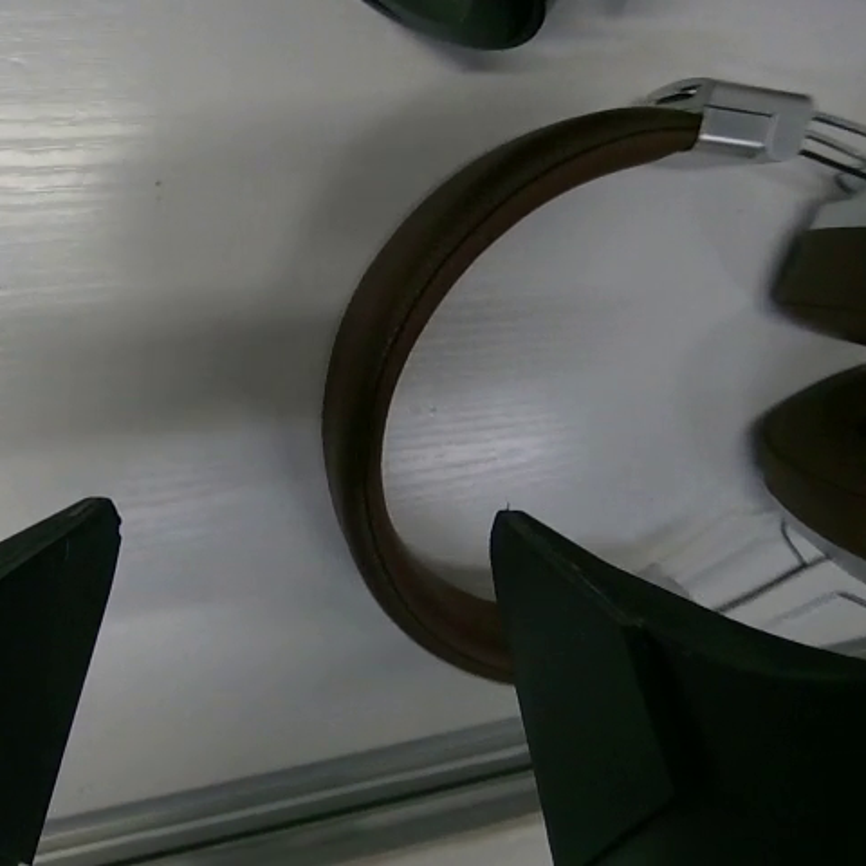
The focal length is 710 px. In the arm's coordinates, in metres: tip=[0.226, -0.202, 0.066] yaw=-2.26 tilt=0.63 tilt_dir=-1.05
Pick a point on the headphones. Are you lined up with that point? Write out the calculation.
Headphones: pixel (827, 446)
Spot straight below the gripper: (260, 445)
Error right in the picture ≈ 0.161 m
Error up in the picture ≈ -0.002 m
Picture right, in the arm's axes = (cos(yaw), sin(yaw)) = (cos(-2.26), sin(-2.26)) = (-0.636, -0.772)
Picture up, in the arm's axes = (-sin(yaw), cos(yaw)) = (0.772, -0.636)
Move = error right × picture right + error up × picture up = 0.161 × (-0.636, -0.772) + (-0.002) × (0.772, -0.636) = (-0.104, -0.123) m
Target = tip + move = (0.226, -0.202) + (-0.104, -0.123) = (0.122, -0.325) m
Distance to move = √((-0.104)² + (-0.123)²) = 0.161 m
Lined up (within 0.02 m)? 0.161 ≥ 0.02, so no
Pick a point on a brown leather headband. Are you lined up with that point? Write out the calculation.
Brown leather headband: pixel (538, 166)
Spot straight below the gripper: (260, 445)
Error right in the picture ≈ 0.059 m
Error up in the picture ≈ 0.072 m
Picture right, in the arm's axes = (cos(yaw), sin(yaw)) = (cos(-2.26), sin(-2.26)) = (-0.636, -0.772)
Picture up, in the arm's axes = (-sin(yaw), cos(yaw)) = (0.772, -0.636)
Move = error right × picture right + error up × picture up = 0.059 × (-0.636, -0.772) + 0.072 × (0.772, -0.636) = (0.018, -0.091) m
Target = tip + move = (0.226, -0.202) + (0.018, -0.091) = (0.244, -0.293) m
Distance to move = √(0.018² + (-0.091)²) = 0.093 m
Lined up (within 0.02 m)? 0.093 ≥ 0.02, so no
